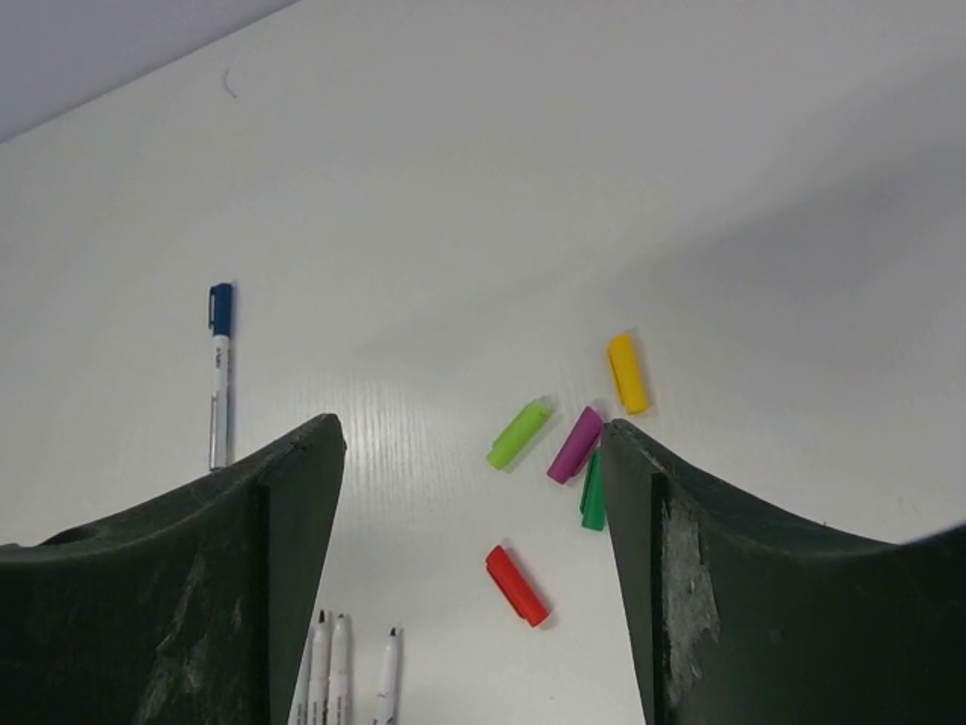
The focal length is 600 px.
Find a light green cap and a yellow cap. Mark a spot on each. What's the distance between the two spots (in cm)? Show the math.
Light green cap: pixel (535, 414), depth ≈ 31.7 cm
Yellow cap: pixel (622, 355), depth ≈ 31.0 cm
Difference in the image plane ≈ 5.5 cm
Depth difference = 31.7 − 31.0 = 0.7 cm
Total distance = √(difference in the image plane² + depth difference²) = √(5.5² + 0.7²) = 5.5 cm
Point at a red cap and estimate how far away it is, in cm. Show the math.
Pixel: (501, 567)
Opposite edges: (490, 552), (540, 622)
Apparent span = √((540 − 490)² + (622 − 552)²) = 86 px
Actual span ≈ 4.1 cm
Distance = focal length × actual span ÷ apparent span = 600 × 4.1 ÷ 86 = 28.6 cm
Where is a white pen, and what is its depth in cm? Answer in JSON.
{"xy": [387, 698], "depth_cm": 30.5}
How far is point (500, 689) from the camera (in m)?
0.293
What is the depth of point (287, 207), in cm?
43.4
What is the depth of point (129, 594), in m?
0.063
